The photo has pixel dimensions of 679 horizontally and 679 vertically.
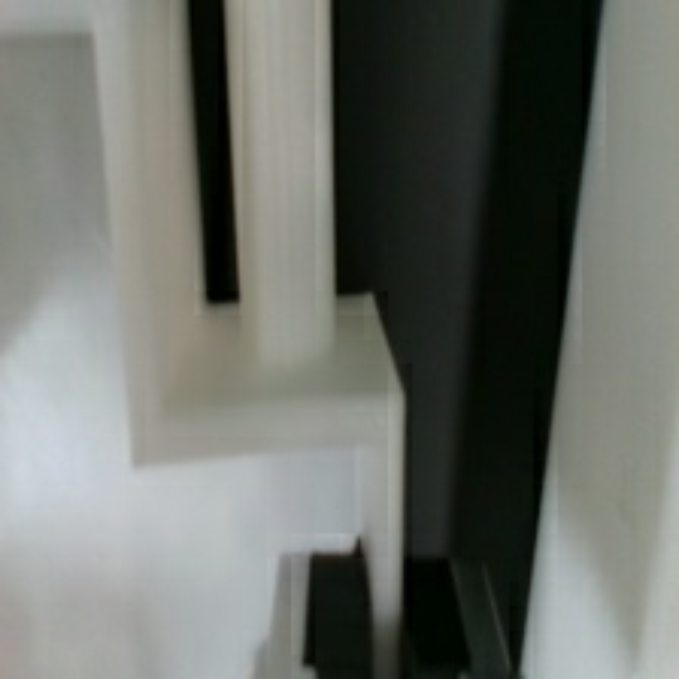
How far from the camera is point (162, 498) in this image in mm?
108

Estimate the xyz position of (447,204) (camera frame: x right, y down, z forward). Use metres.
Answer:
(0.020, -0.014, 0.091)

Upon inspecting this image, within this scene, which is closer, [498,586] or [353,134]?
[353,134]

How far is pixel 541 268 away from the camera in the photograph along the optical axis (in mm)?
95

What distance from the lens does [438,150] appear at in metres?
0.089

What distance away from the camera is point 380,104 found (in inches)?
3.40

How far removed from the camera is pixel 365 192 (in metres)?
0.089

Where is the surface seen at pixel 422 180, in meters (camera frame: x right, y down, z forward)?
(0.015, -0.016, 0.089)

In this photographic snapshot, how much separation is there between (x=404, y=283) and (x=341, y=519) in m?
0.038

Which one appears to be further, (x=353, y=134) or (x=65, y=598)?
(x=65, y=598)

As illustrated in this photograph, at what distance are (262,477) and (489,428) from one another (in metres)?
0.050

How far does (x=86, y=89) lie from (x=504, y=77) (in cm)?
8.0

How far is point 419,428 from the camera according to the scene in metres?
0.098

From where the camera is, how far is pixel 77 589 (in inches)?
4.34

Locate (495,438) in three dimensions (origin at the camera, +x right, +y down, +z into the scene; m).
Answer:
(0.032, 0.012, 0.100)

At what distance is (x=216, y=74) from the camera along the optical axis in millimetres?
94

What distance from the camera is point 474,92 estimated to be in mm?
88

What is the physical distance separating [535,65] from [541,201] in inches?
0.57
